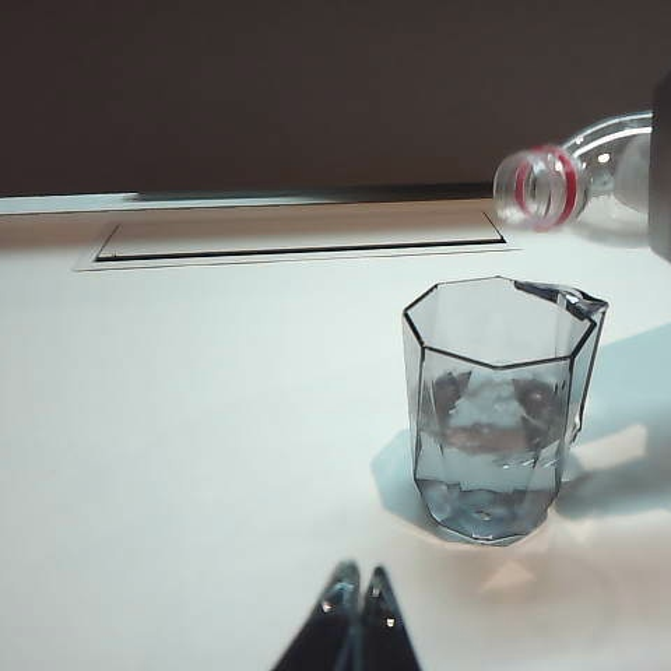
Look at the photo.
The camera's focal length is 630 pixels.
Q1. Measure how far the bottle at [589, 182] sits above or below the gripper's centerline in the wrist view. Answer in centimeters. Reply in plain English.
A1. A correction of 0.5cm up.

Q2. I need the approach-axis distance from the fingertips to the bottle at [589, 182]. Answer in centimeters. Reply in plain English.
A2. 20.7cm forward.

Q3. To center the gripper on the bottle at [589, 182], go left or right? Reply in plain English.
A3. Easy: right.

